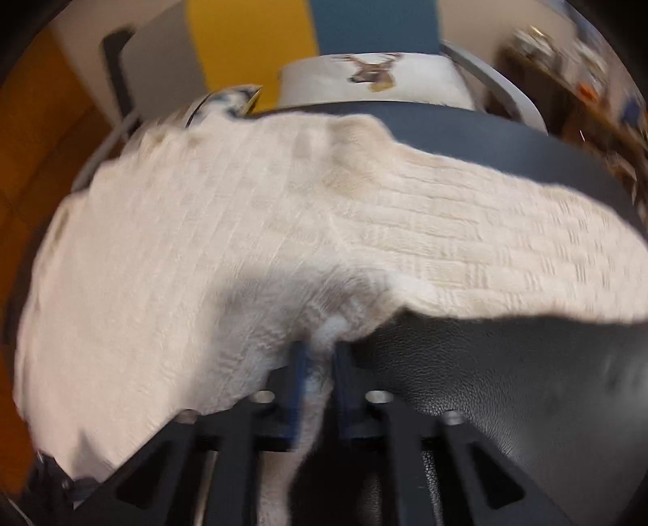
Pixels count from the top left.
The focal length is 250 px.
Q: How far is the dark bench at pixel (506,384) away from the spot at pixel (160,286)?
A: 22.0 cm
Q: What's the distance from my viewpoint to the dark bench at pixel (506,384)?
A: 9.6 cm
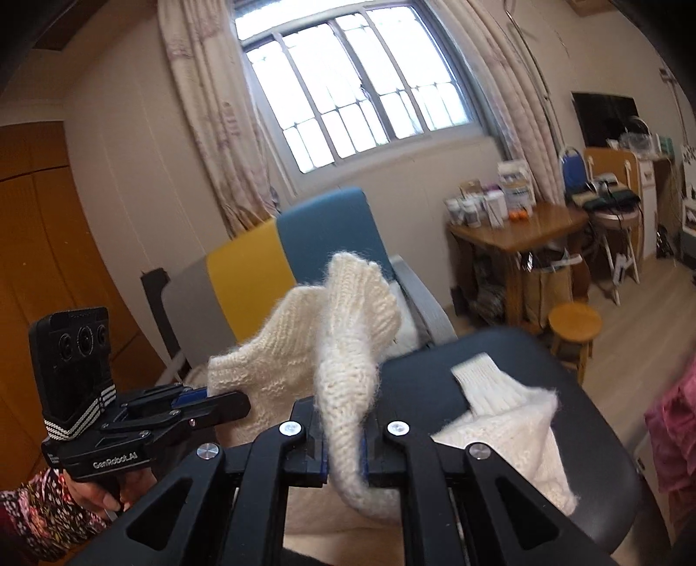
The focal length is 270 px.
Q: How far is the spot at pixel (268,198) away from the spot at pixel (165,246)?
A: 72.3 cm
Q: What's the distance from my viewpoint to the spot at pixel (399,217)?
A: 130.2 cm
